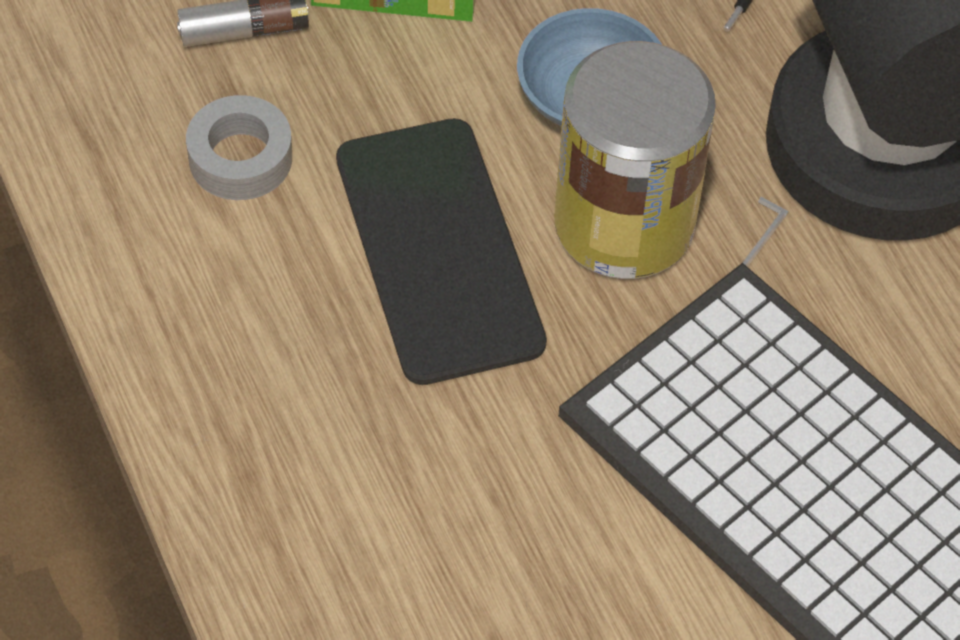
Q: How far away does the plug at 738,10 sit from the point where this was shot, in m? Number only.
A: 1.32
Q: quick q: the spot at pixel 612,135 under 0.63 meters from the cam? Return a boolean.
A: False
Q: nearer the camera? the spot at pixel 843,606 or the battery at 240,20
A: spot at pixel 843,606
Q: please estimate depth for the hex key at 768,231
Give it in m. Number only.
A: 1.24
Q: How far off is the spot at pixel 882,458 from whoever took this picture, in m? Number only.
A: 1.15
Q: Measure the straight-line distance from the spot at pixel 882,458 to the battery at 240,20. Give it in m. Number only.
A: 0.42
Q: How much distance separates the camera from the spot at pixel 227,69, in m? Number only.
A: 1.29
Q: In the actual world, the spot at pixel 835,404 is how far from the hex key at 768,231, in m? Number only.
A: 0.12
